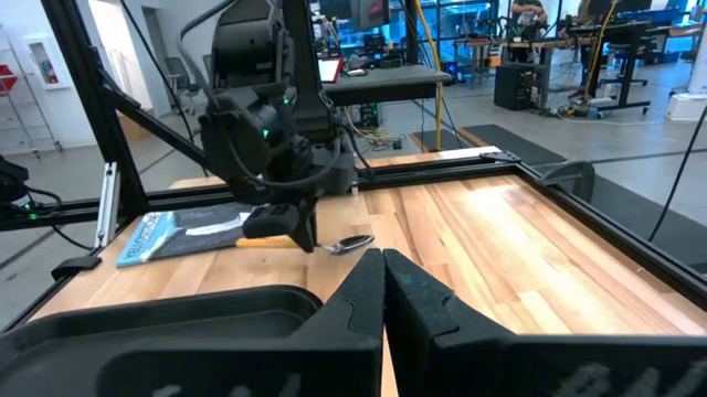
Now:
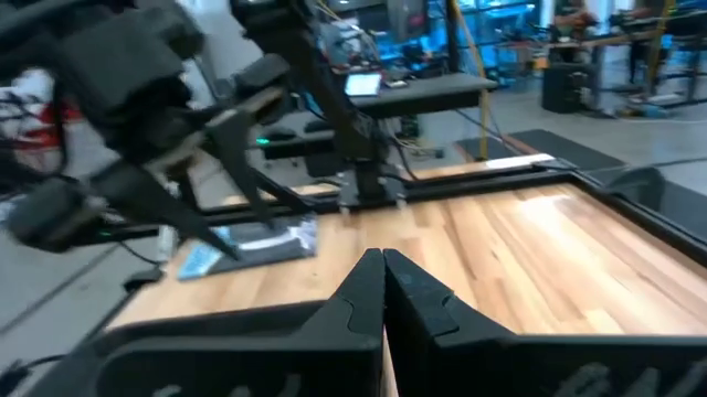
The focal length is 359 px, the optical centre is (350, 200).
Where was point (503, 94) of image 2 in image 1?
[459, 88]
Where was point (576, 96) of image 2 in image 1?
[526, 95]
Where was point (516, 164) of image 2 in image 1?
[466, 155]
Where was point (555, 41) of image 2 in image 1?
[509, 40]
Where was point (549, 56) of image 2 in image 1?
[503, 55]
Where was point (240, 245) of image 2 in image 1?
[185, 230]
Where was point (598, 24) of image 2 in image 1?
[548, 27]
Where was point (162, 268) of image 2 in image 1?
[98, 254]
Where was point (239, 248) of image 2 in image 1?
[184, 234]
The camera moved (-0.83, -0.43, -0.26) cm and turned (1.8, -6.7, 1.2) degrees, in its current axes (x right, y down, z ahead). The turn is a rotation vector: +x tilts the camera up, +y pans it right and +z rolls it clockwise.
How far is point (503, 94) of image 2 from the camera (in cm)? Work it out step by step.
Match in image 1: (459, 88)
Lens distortion: small
Corrected for the turn = (459, 88) rotated by (-1.8, 6.7, -1.2) degrees = (503, 93)
Shift in y = 93 - 94 = -1 px, too small to triangulate
Depth by eye ~ 550.8 cm
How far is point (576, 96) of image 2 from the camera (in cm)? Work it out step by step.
Match in image 1: (526, 95)
Lens distortion: small
Corrected for the turn = (526, 95) rotated by (-1.8, 6.7, -1.2) degrees = (577, 96)
Shift in x = 577 - 576 = 1 px, too small to triangulate
Depth by eye ~ 426.3 cm
